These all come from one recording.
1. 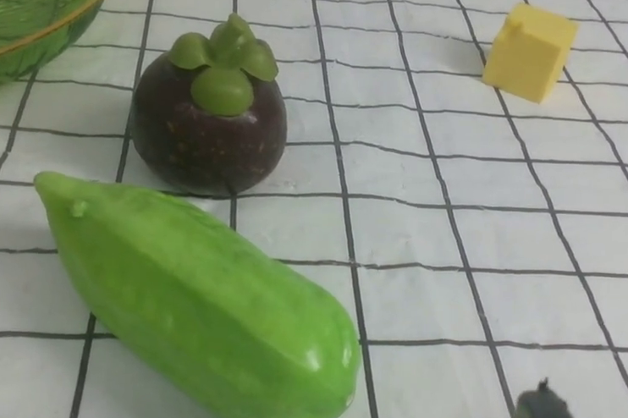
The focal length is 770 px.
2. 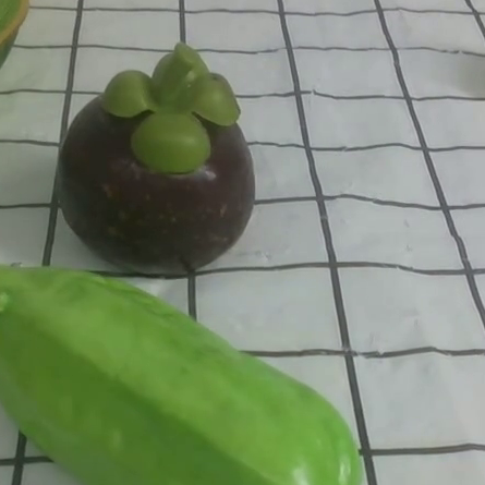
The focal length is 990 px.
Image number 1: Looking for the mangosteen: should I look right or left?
left
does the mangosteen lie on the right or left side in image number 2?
left
